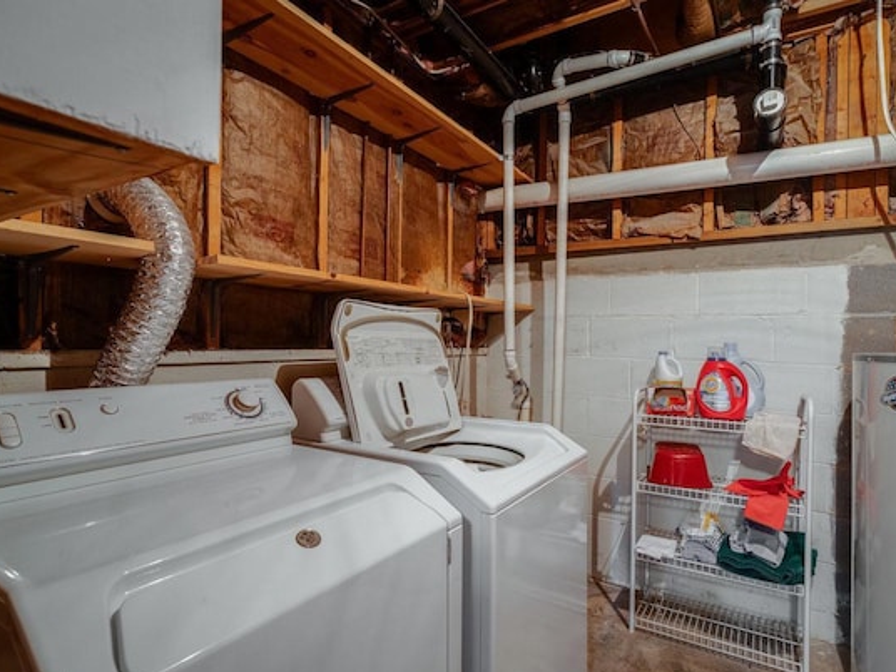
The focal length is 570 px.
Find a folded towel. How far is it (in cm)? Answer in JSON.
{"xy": [768, 570], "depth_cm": 162.9}
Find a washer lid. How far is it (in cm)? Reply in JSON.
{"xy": [393, 373], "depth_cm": 146.7}
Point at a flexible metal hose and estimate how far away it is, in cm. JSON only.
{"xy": [147, 286], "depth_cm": 108.6}
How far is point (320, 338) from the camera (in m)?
1.710
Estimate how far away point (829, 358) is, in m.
1.779
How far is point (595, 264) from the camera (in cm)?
213.3
